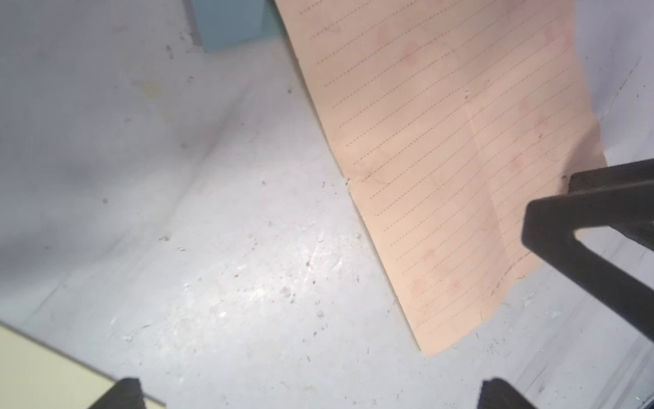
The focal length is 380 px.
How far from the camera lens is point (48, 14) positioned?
9.5 cm

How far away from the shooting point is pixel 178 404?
0.480ft

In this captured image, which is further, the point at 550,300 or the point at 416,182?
the point at 550,300

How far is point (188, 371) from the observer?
0.144 m

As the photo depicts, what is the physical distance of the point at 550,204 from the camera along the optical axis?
0.412ft

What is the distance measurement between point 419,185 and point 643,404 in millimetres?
384

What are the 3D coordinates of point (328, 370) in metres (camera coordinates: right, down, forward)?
(0.000, 0.071, 0.177)

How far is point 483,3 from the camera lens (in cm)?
15.8

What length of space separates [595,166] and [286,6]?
0.209 m

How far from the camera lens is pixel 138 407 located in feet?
0.309

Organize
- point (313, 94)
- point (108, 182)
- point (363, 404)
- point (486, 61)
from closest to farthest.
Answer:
point (108, 182) → point (313, 94) → point (486, 61) → point (363, 404)

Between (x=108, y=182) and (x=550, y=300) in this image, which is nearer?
(x=108, y=182)

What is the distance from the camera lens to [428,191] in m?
0.174

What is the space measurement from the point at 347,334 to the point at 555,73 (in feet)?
0.524

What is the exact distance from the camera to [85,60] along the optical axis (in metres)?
0.101

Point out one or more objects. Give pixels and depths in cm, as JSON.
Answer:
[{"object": "paper", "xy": [428, 89], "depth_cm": 15.7}]

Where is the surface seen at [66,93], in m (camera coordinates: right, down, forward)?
(-0.072, -0.029, 0.101)

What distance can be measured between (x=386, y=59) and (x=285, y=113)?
1.80 inches
